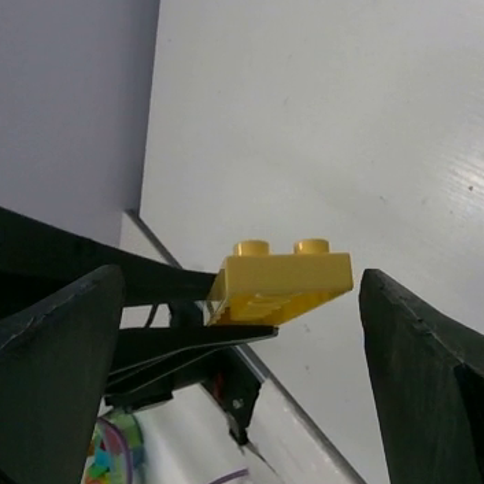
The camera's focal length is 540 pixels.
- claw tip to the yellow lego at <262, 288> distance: 2.3 cm
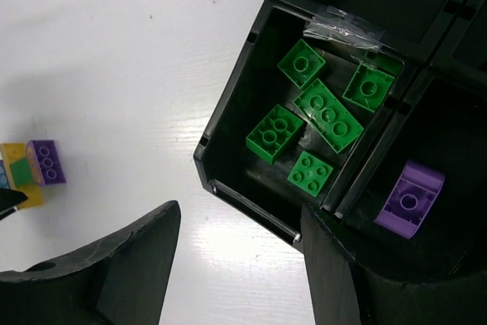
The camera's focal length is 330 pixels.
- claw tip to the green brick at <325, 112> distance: 17.5 cm
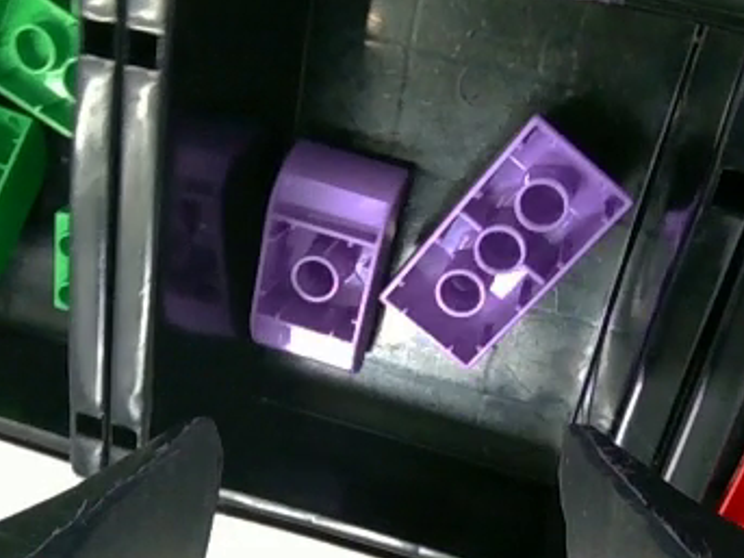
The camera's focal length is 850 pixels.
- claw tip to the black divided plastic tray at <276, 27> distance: 11.1 cm
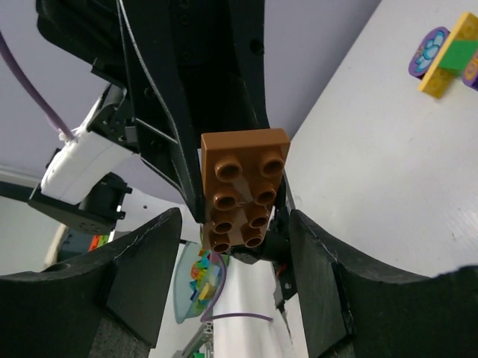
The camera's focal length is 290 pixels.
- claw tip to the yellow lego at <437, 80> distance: 34.7 cm
